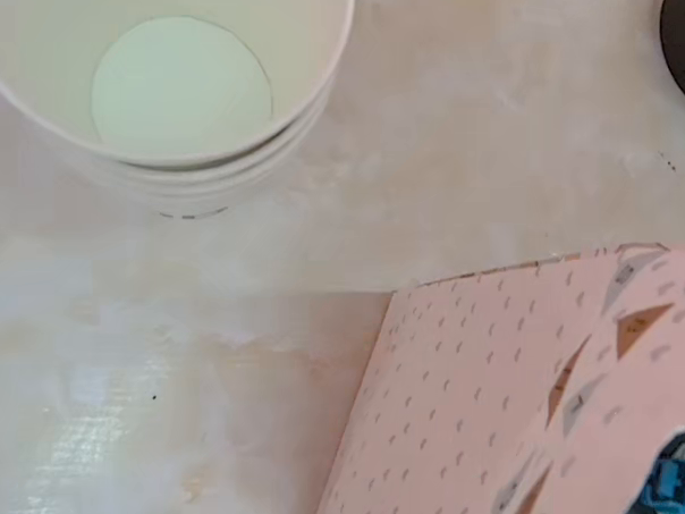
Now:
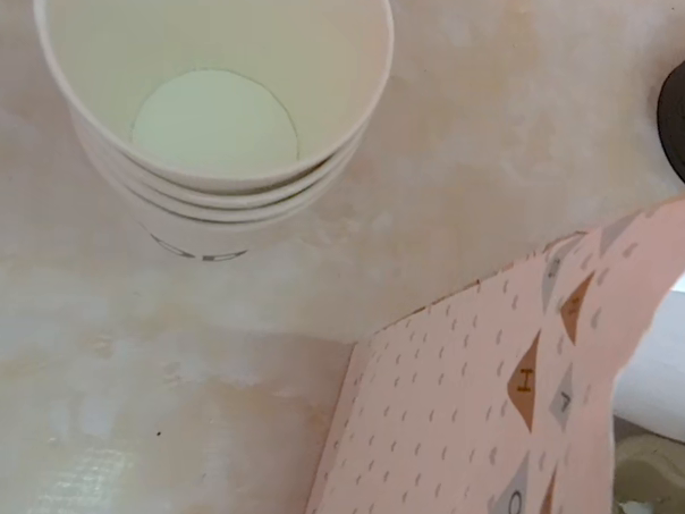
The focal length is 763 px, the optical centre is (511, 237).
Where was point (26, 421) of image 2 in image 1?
[17, 394]
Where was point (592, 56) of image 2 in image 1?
out of view
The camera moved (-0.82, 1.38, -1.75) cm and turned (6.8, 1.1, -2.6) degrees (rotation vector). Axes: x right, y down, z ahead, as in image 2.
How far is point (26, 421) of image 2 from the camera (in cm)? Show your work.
Match in image 1: (17, 394)
Lens distortion: small, but non-square pixels can throw off triangulation
Estimated depth ≈ 29.5 cm
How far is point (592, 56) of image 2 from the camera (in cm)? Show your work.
Match in image 1: out of view, so can't triangulate
Estimated depth ≈ 44.1 cm
